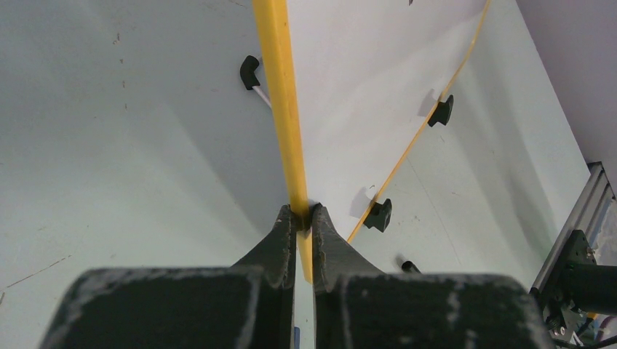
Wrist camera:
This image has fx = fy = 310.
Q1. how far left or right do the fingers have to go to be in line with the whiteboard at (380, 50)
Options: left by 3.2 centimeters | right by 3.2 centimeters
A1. right by 3.2 centimeters

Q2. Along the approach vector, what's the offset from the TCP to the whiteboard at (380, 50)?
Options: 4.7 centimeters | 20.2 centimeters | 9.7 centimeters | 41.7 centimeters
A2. 4.7 centimeters

